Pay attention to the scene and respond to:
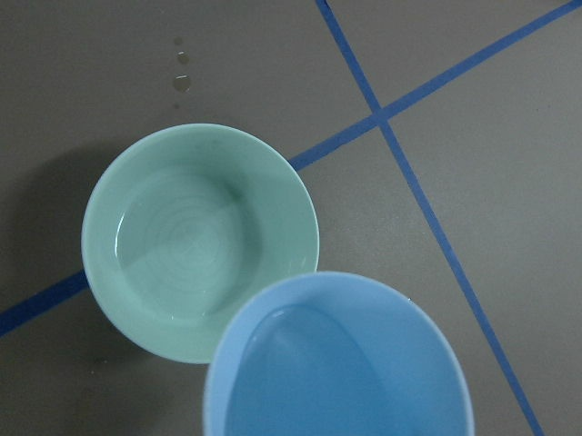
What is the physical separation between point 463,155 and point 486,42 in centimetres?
12.0

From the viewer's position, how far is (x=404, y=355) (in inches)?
6.49

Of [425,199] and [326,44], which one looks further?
[425,199]

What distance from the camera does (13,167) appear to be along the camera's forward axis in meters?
0.215

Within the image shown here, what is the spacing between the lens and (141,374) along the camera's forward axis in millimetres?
230

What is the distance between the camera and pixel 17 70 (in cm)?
22.1

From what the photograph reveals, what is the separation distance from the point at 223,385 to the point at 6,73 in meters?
0.198

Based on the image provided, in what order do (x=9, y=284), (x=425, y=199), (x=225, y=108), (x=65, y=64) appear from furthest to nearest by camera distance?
(x=425, y=199) → (x=225, y=108) → (x=65, y=64) → (x=9, y=284)

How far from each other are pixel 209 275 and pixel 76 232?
0.076 metres

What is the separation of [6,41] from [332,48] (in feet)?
0.672

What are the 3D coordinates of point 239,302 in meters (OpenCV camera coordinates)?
(-0.030, 0.051, 0.248)

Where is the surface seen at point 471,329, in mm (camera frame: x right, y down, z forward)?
(146, 92, 339)

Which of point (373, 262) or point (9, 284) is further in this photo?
point (373, 262)

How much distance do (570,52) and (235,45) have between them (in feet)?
1.257

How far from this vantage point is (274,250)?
0.839ft

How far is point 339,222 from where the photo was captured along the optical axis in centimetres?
29.6

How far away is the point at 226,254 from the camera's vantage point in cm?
25.4

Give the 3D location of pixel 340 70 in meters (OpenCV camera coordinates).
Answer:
(0.037, -0.109, 0.312)

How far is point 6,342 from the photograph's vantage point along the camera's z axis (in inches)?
8.08

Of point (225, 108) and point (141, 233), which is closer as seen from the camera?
point (141, 233)

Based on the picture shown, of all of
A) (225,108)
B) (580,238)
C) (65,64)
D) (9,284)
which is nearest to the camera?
(9,284)

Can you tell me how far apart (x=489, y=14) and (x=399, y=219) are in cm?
23.3

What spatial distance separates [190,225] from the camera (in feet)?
0.813
